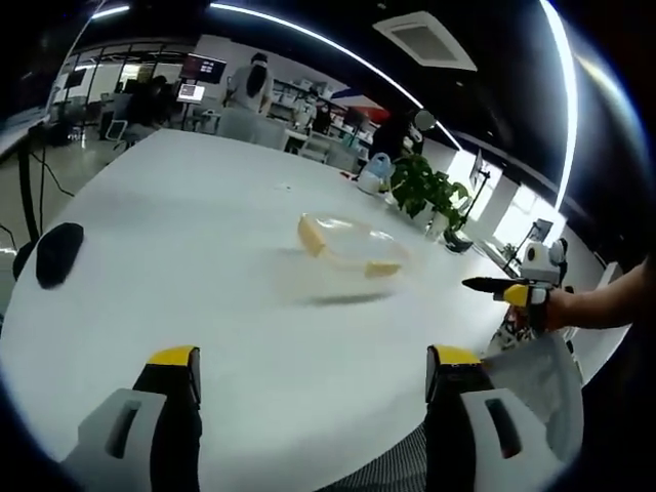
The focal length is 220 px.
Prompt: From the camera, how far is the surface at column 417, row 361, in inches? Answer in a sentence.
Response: The camera sees the surface at column 417, row 361 at a depth of 9.0in.

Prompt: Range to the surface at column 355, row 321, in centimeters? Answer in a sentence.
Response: Relative to the camera, the surface at column 355, row 321 sits at a depth of 25.4cm.

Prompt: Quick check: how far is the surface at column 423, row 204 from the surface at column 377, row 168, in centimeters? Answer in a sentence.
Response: The surface at column 423, row 204 and the surface at column 377, row 168 are 29.0cm apart.

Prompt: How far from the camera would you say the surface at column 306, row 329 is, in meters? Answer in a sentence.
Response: From the lens, the surface at column 306, row 329 is about 0.216m away.

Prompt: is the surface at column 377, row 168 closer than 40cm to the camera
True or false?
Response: False.

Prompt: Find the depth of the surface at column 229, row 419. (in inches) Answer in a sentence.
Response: The surface at column 229, row 419 sits 4.3in from the camera.

